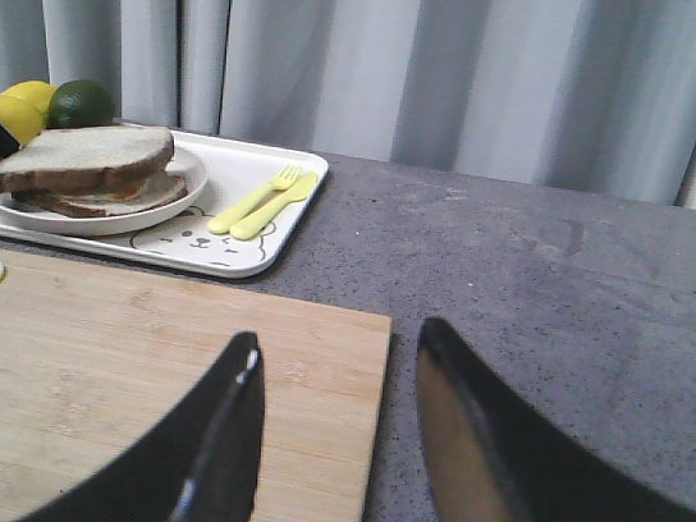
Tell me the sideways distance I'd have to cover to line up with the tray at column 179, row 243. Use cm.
14 cm to the left
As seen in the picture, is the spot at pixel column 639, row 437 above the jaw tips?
no
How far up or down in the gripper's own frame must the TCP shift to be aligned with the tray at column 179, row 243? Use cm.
15 cm down
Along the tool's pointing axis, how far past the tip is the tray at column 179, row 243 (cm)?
39 cm
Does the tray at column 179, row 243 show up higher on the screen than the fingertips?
yes
